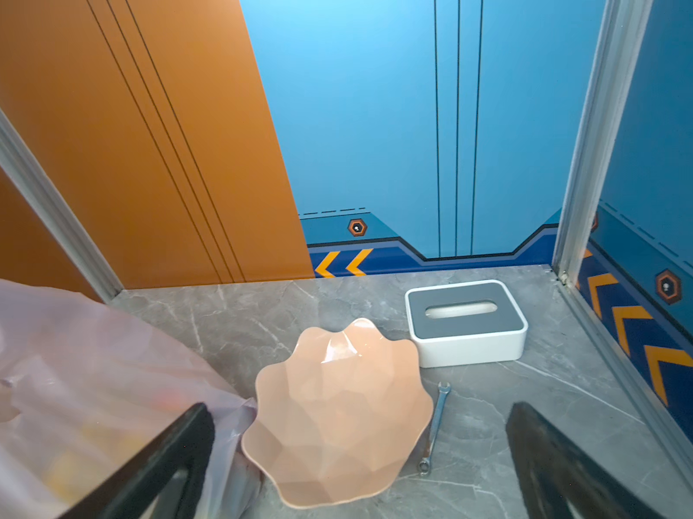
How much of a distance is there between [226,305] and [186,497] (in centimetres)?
68.5

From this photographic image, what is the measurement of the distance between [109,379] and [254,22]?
1.783ft

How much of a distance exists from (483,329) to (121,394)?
1.525ft

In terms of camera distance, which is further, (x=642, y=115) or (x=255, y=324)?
(x=255, y=324)

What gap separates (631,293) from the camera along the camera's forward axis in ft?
1.480

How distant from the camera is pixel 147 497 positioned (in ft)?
0.234

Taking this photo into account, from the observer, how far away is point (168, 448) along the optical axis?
0.079 metres

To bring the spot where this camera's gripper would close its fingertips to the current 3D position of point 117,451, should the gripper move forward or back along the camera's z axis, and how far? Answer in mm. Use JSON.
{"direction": "forward", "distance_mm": 193}

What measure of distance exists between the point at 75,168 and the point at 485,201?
94.3cm

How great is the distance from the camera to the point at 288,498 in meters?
0.316

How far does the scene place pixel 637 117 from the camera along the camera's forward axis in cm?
41.0

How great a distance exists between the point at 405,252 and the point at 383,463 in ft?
1.425

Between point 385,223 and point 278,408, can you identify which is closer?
point 278,408

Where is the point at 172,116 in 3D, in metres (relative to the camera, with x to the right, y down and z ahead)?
(-0.357, -0.277, 0.618)

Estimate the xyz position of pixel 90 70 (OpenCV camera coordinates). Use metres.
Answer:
(-0.501, -0.350, 0.596)

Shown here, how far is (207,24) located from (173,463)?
653 millimetres

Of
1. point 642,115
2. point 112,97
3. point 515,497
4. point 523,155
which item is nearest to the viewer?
point 515,497

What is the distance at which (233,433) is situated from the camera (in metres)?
0.382

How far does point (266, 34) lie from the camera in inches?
20.15

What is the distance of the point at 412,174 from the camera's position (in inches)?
23.58

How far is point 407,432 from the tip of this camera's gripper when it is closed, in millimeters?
321

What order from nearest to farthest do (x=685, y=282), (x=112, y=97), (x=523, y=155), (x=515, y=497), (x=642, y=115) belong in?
(x=515, y=497)
(x=685, y=282)
(x=642, y=115)
(x=523, y=155)
(x=112, y=97)

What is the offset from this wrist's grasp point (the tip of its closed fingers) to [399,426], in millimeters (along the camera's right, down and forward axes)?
(67, 160, 295)

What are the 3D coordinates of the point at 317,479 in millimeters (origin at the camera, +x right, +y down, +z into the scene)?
(-34, 251, 365)

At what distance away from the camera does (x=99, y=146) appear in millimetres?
681

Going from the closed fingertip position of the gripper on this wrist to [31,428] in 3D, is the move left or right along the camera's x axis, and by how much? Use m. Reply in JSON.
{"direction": "left", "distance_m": 0.248}
